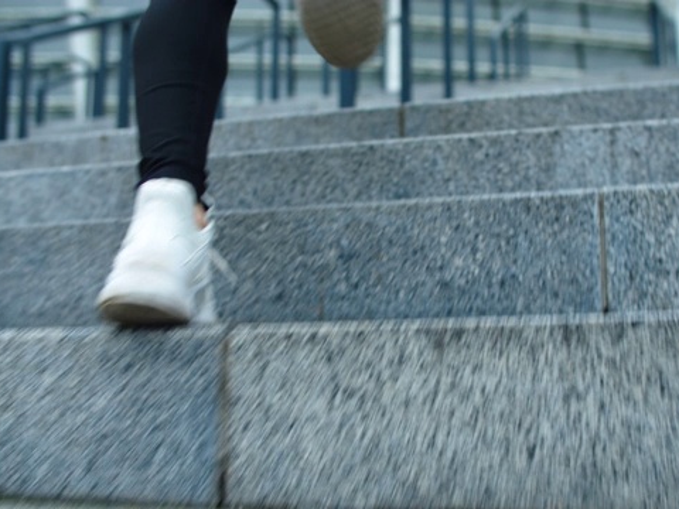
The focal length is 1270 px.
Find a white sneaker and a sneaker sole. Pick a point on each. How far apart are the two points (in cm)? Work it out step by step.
White sneaker: at (161, 262), depth: about 108.8 cm
Sneaker sole: at (144, 300), depth: about 107.6 cm
Difference in the image plane: about 3.4 cm
Depth difference = 108.8 - 107.6 = 1.2 cm
Distance = sqrt(difference in the image plane^2 + depth difference^2) = sqrt(3.4^2 + 1.2^2) = 3.6 cm
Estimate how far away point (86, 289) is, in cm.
128.3
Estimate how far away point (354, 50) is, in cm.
118.4
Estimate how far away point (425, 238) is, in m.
1.215
